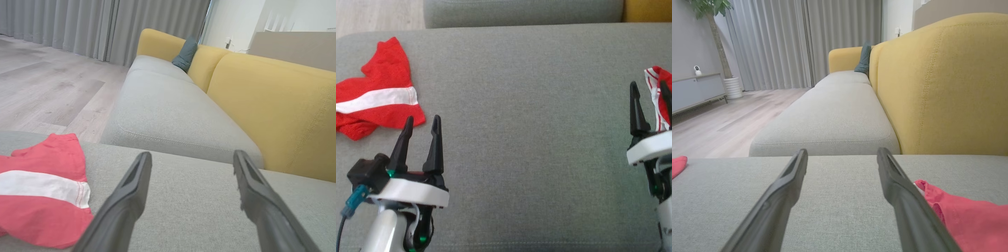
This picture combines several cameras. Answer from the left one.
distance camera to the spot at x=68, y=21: 3.30 m.
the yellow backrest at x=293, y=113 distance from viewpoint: 0.69 m.
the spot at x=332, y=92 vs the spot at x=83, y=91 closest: The spot at x=332, y=92.
